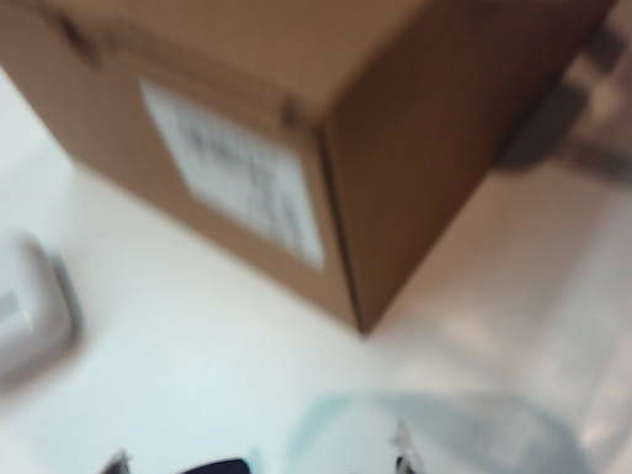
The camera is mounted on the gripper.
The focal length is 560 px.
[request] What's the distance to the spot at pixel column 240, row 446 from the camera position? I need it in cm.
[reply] Estimated at 17.5cm.
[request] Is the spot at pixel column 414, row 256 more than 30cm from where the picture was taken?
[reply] no
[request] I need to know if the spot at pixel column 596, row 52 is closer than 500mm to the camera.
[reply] yes
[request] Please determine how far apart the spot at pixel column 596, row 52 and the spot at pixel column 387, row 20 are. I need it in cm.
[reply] 16.7cm or so.
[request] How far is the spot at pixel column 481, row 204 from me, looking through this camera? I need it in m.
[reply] Maybe 0.215m.
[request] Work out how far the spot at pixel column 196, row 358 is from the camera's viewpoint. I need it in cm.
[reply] It's roughly 19.6cm from the lens.
